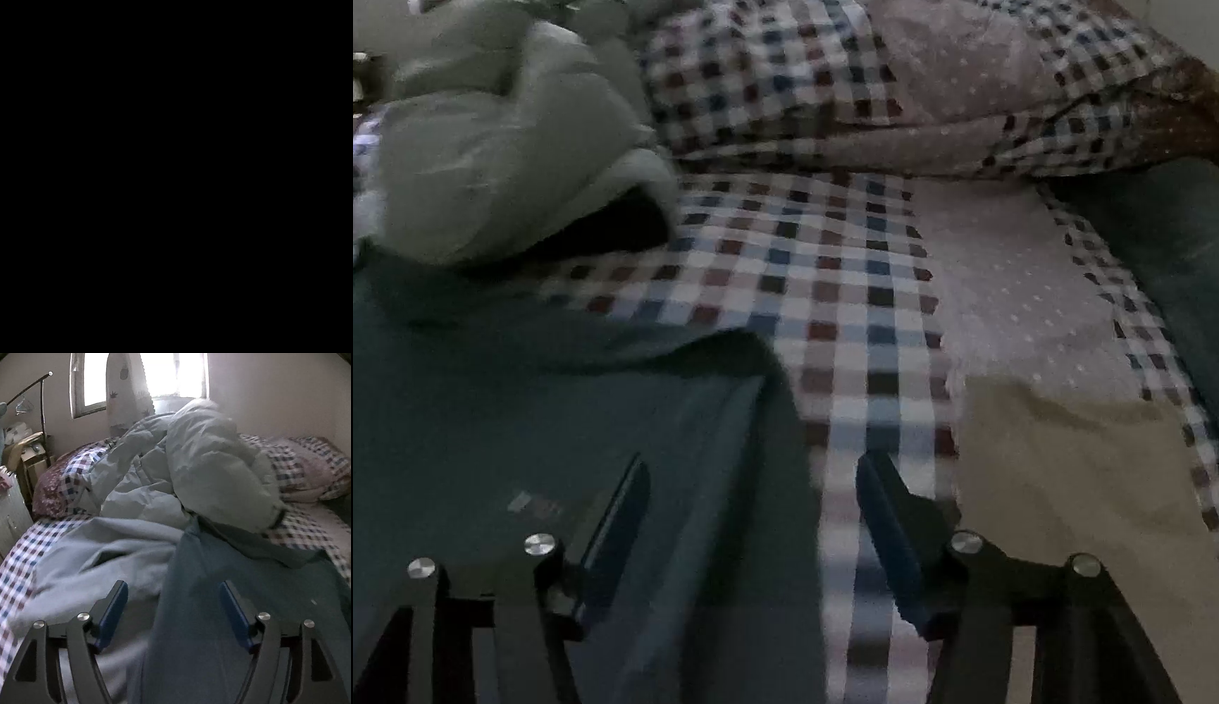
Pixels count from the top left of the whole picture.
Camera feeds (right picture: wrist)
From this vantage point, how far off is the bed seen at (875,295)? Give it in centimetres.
Around 38.6 cm.

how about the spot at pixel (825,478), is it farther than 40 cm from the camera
No

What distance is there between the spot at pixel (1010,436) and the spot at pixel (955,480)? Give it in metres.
My estimate is 0.049 m.

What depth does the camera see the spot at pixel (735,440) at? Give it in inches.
Approximately 10.5 in.

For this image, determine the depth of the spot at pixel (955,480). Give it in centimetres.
Close to 26.8 cm.

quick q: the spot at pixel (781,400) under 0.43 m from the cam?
Yes

